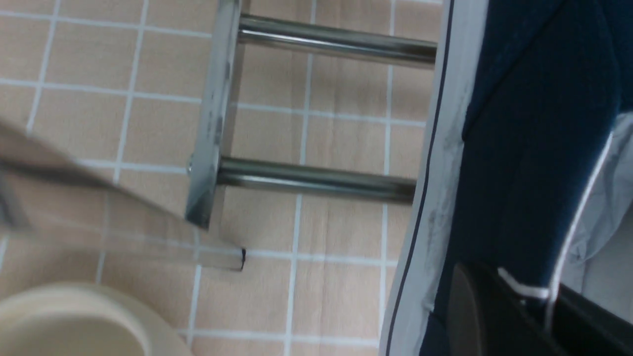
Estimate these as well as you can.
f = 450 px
- How far is the point at column 490, row 340 from where the picture was taken? [cm] Leave out the unit.
= 8.4
- What distance is the point at column 89, row 272 from the camera at? [cm] Leave out the unit.
= 22.7
- What's the camera depth reading for the point at column 362, row 68? [cm] Leave out the unit.
= 26.9
- depth of the point at column 56, row 72
[cm] Leave out the unit.
= 25.1
- please estimate depth for the point at column 261, row 330
[cm] Leave out the unit.
= 22.8
- Which has the larger distance to the camera, the point at column 107, row 283 or the point at column 472, row 275?
= point at column 107, row 283
